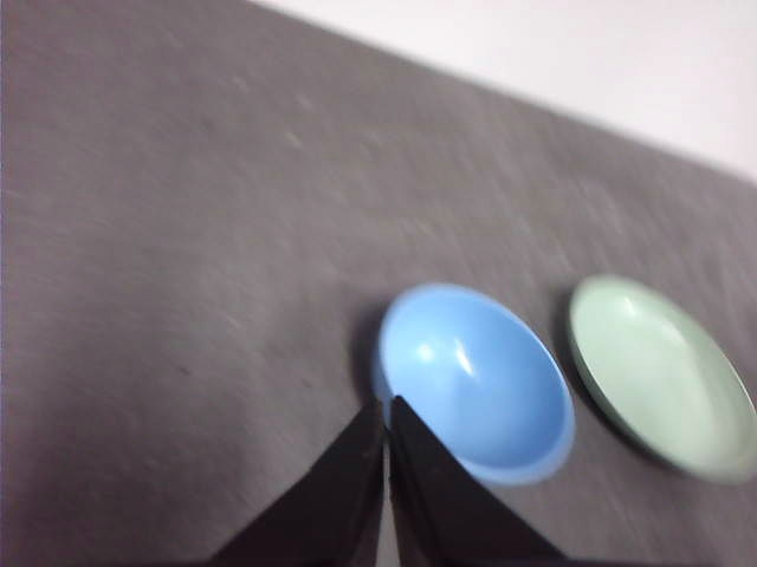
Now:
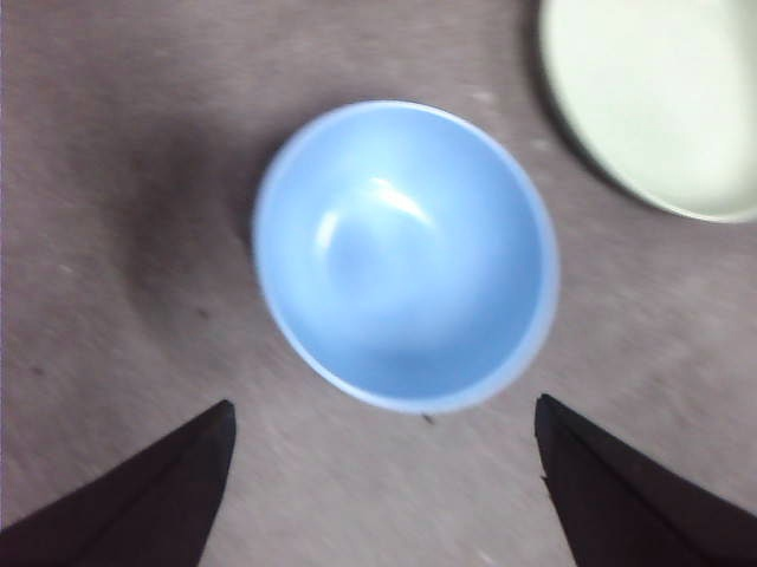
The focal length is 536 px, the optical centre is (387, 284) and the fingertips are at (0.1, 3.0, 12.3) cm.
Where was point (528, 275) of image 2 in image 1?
[550, 428]
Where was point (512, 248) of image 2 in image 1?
[541, 411]
